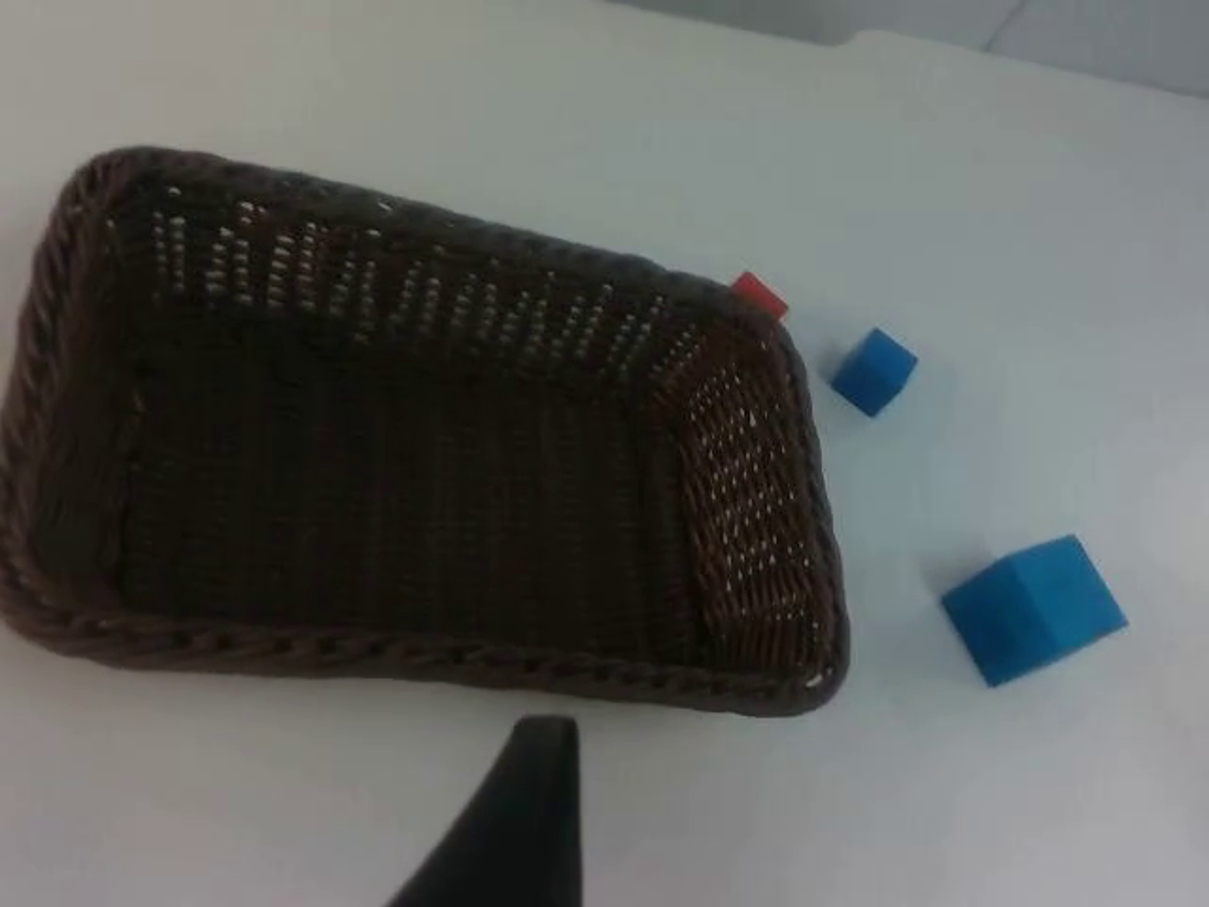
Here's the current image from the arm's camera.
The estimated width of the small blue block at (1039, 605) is 3 inches.
